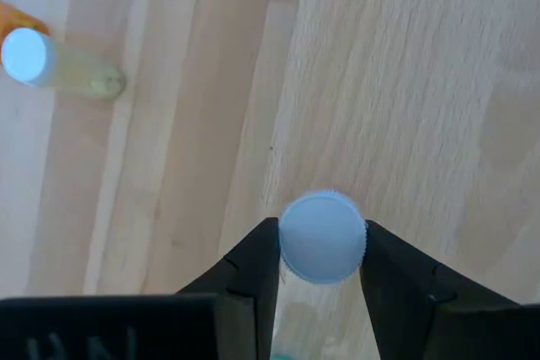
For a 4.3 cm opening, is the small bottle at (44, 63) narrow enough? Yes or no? Yes.
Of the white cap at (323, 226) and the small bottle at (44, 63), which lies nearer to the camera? The white cap is the nearer one.
